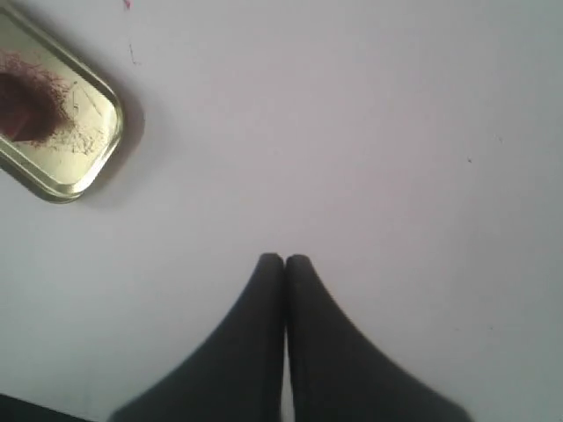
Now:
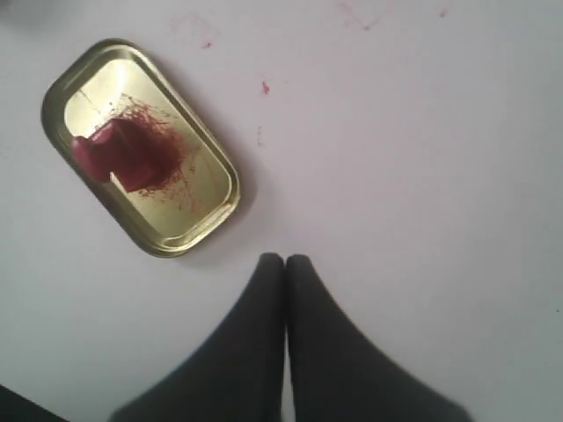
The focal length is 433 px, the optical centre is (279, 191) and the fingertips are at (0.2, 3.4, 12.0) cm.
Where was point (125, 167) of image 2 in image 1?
[7, 119]
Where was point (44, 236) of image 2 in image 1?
out of view
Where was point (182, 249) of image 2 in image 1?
[79, 191]
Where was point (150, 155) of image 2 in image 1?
[30, 101]
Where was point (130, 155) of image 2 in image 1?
[10, 106]
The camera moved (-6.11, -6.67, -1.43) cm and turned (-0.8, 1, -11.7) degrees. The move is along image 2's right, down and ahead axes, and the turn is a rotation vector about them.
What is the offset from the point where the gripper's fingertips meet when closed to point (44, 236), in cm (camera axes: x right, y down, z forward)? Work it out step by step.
In image 1: out of view, so can't triangulate
Depth by eye ≈ 30.0 cm
Right of the camera ≈ -16.1 cm
Down from the camera ≈ 3.1 cm
Offset = (right, down, depth) − fingertips = (-16.1, 3.1, 30.0) − (0.2, 3.4, 12.0) = (-16.3, -0.3, 18.0) cm
Between the fingers? no
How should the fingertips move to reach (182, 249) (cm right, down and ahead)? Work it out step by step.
In image 1: (79, 191)
Lens distortion: small
Corrected for the turn = (79, 191) rotated by (0.8, -1, 11.7) degrees = (74, 143)
Disparity in x = 74 − 182 = -108 px
Pixels from centre = 74 − 279 = -205 px
Depth = (focal length × move right − pixels from centre × move ahead) / disparity = (433 × (-6.11) − (-205) × (-1.43)) / (-108) = (-2645.63 − 293.15) / (-108) = -2938.78 / (-108) = 27.2 cm
Right of the camera = (x − centre x) × depth / focal length = (182 − 279) × 27.2 / 433 = -6.1 cm
Down from the camera = (y − centre y) × depth / focal length = (249 − 191) × 27.2 / 433 = 3.6 cm
Offset = (right, down, depth) − fingertips = (-6.1, 3.6, 27.2) − (0.2, 3.4, 12.0) = (-6.3, 0.2, 15.2) cm
Between the fingers? no
